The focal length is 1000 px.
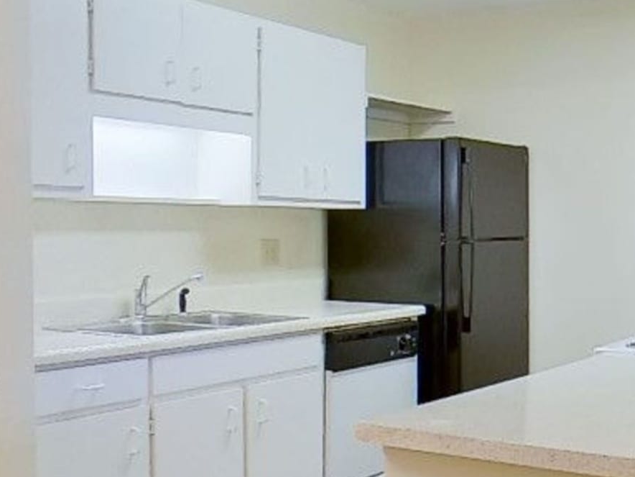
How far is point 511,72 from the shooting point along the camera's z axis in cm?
561

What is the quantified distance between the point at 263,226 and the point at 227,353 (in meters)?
1.27

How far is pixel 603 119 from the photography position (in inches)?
210

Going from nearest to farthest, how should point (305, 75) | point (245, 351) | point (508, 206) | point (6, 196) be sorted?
point (6, 196)
point (245, 351)
point (305, 75)
point (508, 206)

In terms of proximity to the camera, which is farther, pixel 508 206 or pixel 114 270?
pixel 508 206

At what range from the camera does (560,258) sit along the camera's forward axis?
5.47m

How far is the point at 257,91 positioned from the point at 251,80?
58mm

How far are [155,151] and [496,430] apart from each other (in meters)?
2.67

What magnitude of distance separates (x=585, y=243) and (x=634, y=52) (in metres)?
1.04

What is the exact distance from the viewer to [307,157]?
14.8 ft

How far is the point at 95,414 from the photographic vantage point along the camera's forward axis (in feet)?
10.3

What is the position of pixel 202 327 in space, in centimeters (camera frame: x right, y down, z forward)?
(-45, 35, 393)

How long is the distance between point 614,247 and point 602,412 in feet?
11.2

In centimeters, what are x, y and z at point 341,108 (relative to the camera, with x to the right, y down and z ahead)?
(11, -62, 472)

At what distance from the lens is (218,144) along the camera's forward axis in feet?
14.1

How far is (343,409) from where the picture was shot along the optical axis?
4.32 meters

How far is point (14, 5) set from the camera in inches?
107

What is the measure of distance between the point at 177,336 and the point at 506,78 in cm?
295

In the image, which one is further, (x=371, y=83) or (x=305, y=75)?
(x=371, y=83)

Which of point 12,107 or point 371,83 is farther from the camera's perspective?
point 371,83

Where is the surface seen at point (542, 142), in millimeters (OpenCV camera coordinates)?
(1249, -534, 5509)

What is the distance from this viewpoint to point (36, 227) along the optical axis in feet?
12.2

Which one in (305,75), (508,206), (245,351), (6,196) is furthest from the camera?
(508,206)
